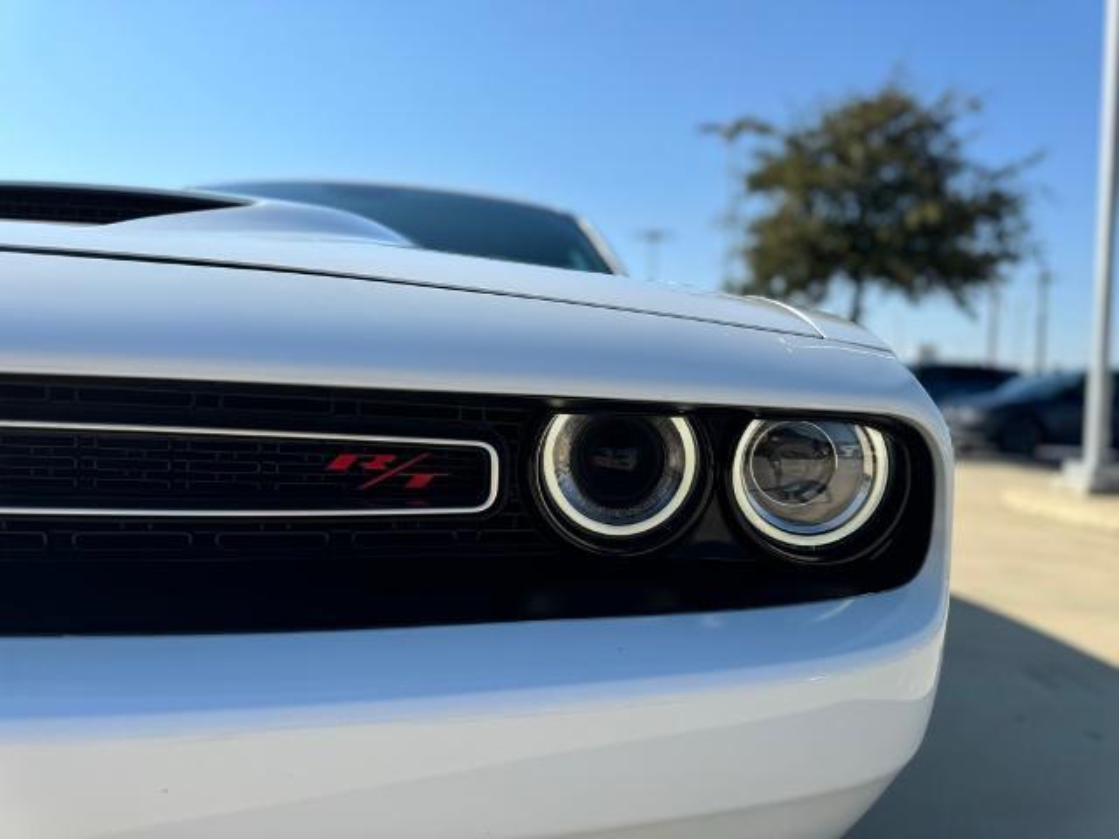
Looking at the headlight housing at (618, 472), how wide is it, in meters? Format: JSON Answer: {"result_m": 0.17}
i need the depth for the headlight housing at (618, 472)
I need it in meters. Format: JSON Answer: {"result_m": 1.53}
